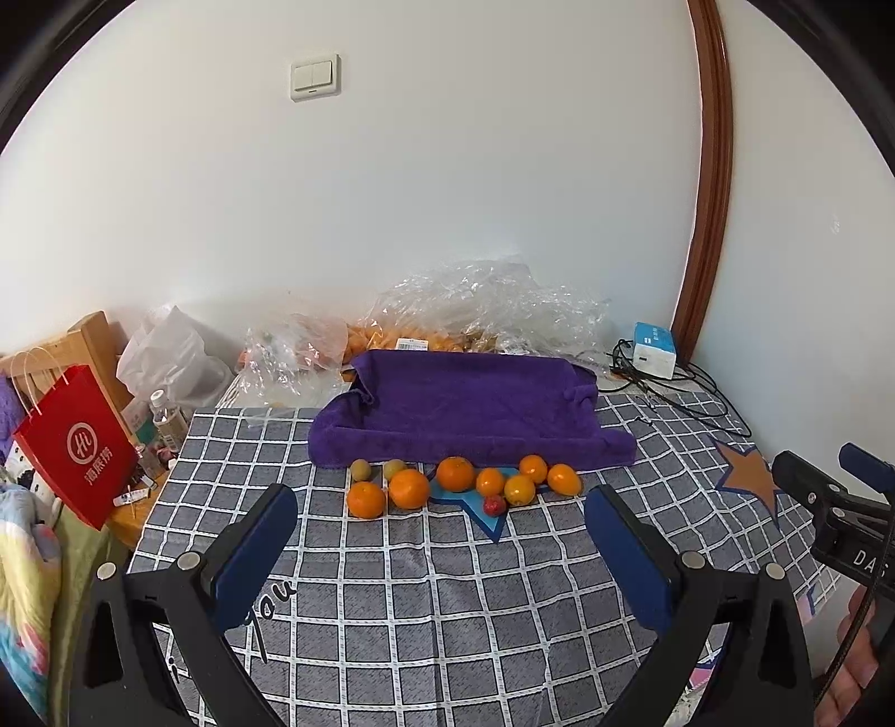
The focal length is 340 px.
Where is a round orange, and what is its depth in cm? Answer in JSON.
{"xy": [455, 473], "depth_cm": 35.6}
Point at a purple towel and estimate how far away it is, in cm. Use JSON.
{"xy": [492, 410], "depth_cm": 48.4}
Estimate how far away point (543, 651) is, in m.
0.21
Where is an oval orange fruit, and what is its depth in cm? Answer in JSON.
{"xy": [408, 488], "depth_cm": 33.0}
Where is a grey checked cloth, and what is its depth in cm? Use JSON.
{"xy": [402, 619], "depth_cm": 23.8}
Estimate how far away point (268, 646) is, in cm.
20.0
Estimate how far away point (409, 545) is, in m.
0.30
